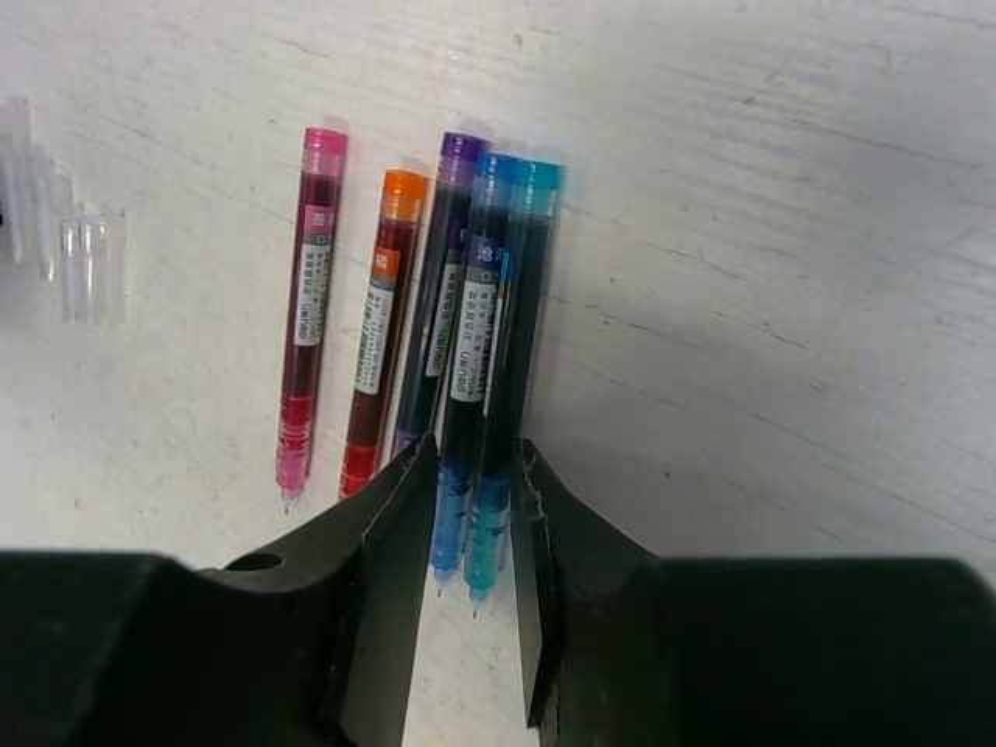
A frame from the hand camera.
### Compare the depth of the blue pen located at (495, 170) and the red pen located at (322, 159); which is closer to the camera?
the blue pen

